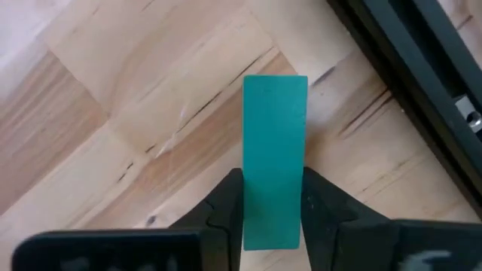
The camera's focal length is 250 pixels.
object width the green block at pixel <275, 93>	2.3cm
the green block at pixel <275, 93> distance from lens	9.2cm
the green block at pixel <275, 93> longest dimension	6.9cm
